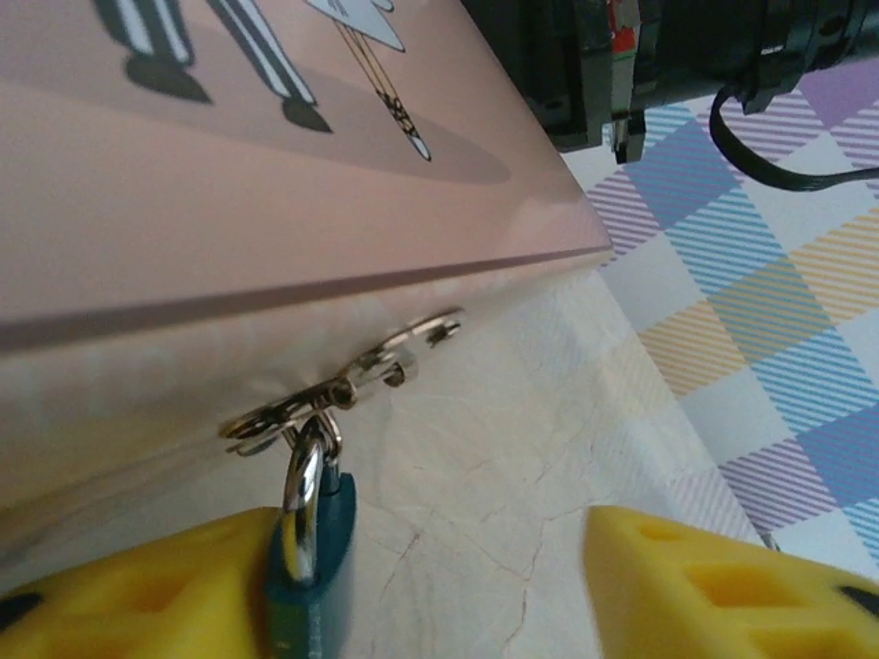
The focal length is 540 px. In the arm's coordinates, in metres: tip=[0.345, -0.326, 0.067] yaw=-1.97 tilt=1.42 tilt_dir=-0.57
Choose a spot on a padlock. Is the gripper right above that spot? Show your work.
Padlock: pixel (315, 593)
Going straight down, the gripper lands at: (268, 614)
Offset right in the picture ≈ -0.020 m, after correcting for the viewing angle (in raw pixels, the point is right of the landing spot)
Offset up in the picture ≈ -0.016 m, after correcting for the viewing angle (in raw pixels, the point is above the landing spot)
Picture right, in the arm's axes = (cos(yaw), sin(yaw)) = (cos(-1.97), sin(-1.97)) = (-0.389, -0.921)
Picture up, in the arm's axes = (-sin(yaw), cos(yaw)) = (0.921, -0.389)
Move = offset right × picture right + offset up × picture up = -0.020 × (-0.389, -0.921) + (-0.016) × (0.921, -0.389) = (-0.007, 0.025) m
Goal = tip + move = (0.345, -0.326) + (-0.007, 0.025) = (0.338, -0.301) m
Length of the move = √((-0.007)² + 0.025²) = 0.026 m
Lined up (within 0.02 m)? 0.026 ≥ 0.02, so no
